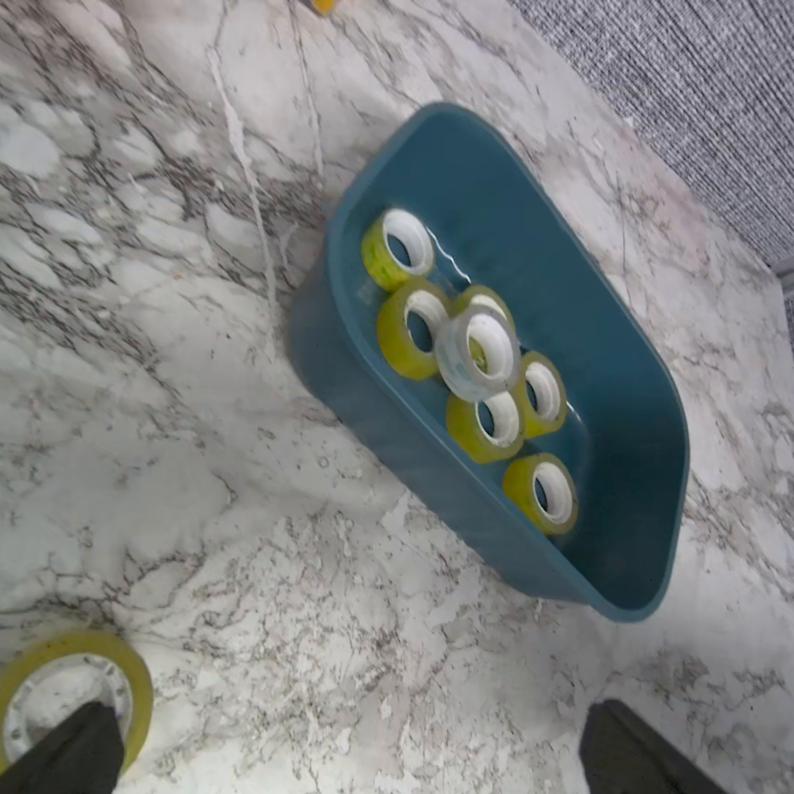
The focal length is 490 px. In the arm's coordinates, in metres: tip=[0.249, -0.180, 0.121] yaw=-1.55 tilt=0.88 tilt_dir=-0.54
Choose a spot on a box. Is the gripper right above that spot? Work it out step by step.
Box: at (614, 304)
Spot straight below the gripper: (184, 651)
Offset right in the image ≈ 0.214 m
Offset up in the image ≈ 0.168 m
Image right, in the arm's axes = (cos(yaw), sin(yaw)) = (cos(-1.55), sin(-1.55)) = (0.021, -1.000)
Image up, in the arm's axes = (-sin(yaw), cos(yaw)) = (1.000, 0.021)
Move = offset right · image right + offset up · image up = 0.214 · (0.021, -1.000) + 0.168 · (1.000, 0.021) = (0.172, -0.210) m
New position = tip + move = (0.249, -0.180) + (0.172, -0.210) = (0.421, -0.390) m
Length of the move = √(0.172² + (-0.210)²) = 0.271 m
Lined up (within 0.02 m)? 0.271 ≥ 0.02, so no
